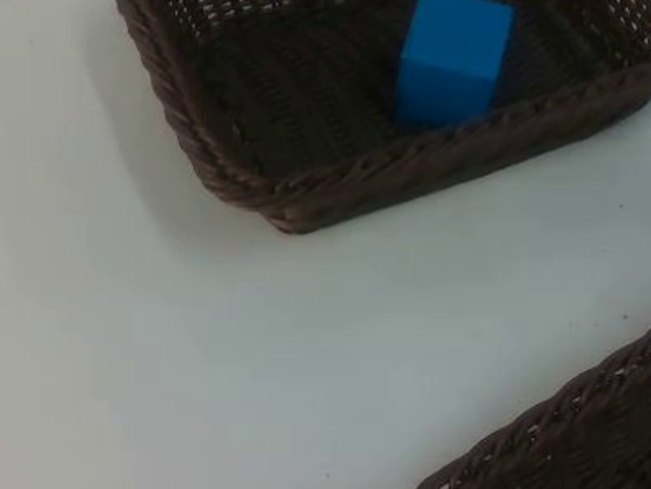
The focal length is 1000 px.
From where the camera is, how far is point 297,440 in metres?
0.461

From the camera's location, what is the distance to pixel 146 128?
0.569 metres

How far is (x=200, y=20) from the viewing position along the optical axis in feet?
1.882

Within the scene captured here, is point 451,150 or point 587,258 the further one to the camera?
point 587,258

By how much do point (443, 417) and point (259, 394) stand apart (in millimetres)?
87

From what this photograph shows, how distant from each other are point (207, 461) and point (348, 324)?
0.097 m

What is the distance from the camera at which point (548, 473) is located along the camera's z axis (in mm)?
410

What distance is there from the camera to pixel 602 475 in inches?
17.03

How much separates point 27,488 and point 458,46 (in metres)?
0.293

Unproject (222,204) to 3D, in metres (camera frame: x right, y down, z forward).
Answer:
(-0.055, -0.021, 0.539)

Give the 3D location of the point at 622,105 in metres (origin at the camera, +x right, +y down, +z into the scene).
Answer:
(0.158, -0.074, 0.535)

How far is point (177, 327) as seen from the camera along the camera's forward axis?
497 mm

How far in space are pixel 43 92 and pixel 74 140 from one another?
4.1 centimetres

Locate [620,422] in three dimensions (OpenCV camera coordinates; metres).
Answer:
(0.125, 0.076, 0.420)

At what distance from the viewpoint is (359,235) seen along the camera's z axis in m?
0.527

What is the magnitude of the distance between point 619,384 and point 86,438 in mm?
239

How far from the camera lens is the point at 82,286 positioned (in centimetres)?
51.1

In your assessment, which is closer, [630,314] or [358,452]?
[358,452]

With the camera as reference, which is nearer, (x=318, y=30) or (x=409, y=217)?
(x=409, y=217)

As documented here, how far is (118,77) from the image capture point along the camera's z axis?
1.939 ft

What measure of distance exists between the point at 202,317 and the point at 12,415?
0.321 feet

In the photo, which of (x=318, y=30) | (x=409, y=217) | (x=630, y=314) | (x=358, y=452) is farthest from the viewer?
(x=318, y=30)

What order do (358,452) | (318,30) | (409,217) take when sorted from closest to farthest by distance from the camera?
(358,452), (409,217), (318,30)
